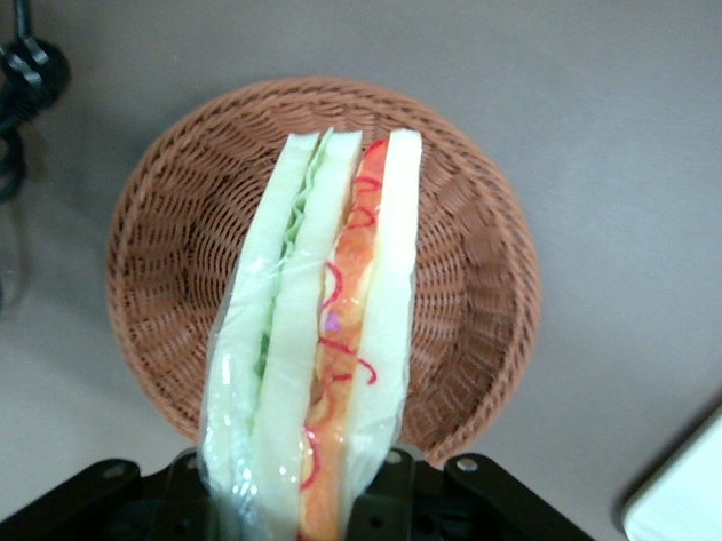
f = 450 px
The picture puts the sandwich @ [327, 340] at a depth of 10.9 centimeters.
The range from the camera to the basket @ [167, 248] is 32.5 centimeters.
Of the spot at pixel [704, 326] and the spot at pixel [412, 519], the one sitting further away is the spot at pixel [704, 326].
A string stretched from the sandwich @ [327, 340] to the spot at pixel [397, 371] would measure 1.9 centimeters.
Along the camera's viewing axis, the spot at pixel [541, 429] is 37.2 centimeters out.
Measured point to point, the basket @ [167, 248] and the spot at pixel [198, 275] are 3.1 centimeters apart.
